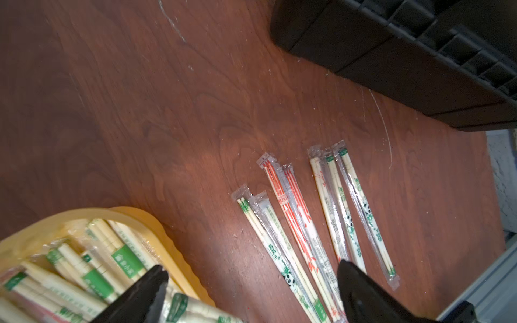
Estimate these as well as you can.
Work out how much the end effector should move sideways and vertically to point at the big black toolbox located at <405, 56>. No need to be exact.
Right: 136 millimetres / up: 96 millimetres.

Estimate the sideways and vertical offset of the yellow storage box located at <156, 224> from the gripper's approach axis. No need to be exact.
Left: 97 millimetres / down: 42 millimetres.

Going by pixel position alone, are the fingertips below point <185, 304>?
Nope.

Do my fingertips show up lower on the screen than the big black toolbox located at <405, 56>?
Yep.

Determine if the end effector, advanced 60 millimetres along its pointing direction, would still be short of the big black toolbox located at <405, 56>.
Yep.

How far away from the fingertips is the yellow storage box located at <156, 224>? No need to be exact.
127 millimetres.

